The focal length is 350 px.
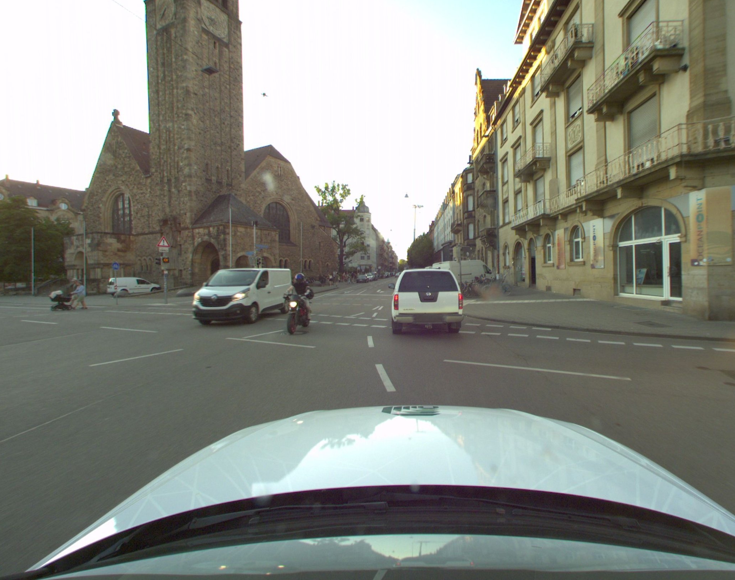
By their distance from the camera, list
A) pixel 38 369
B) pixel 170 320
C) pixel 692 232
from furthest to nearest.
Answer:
1. pixel 170 320
2. pixel 692 232
3. pixel 38 369

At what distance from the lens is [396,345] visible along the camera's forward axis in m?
7.97

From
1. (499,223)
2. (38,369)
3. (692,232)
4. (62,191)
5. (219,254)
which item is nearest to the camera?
(38,369)

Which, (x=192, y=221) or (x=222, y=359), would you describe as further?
(x=192, y=221)

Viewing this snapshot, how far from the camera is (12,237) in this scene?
4785cm

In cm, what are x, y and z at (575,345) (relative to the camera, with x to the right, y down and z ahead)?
(454, 119, 714)

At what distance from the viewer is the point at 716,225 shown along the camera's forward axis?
8748 mm

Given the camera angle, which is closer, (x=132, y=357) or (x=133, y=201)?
(x=132, y=357)

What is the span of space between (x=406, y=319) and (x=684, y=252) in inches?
362

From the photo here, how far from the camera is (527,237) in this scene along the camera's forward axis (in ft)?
77.3

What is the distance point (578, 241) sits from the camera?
17.3 m

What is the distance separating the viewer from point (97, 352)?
8417 mm

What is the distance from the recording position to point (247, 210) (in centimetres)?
4031

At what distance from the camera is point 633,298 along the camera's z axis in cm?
1233

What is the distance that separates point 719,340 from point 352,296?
2050cm

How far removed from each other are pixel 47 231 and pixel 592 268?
245 feet

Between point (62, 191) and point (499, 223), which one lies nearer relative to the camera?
point (499, 223)

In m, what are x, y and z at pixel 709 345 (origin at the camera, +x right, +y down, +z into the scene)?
(7.29, 1.18, 6.67)

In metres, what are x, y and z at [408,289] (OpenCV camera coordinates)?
(1.05, -0.01, 8.40)

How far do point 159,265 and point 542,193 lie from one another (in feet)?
132

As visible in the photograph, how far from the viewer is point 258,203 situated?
1905 inches

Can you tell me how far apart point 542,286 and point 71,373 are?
2213cm

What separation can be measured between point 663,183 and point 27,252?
63837 millimetres
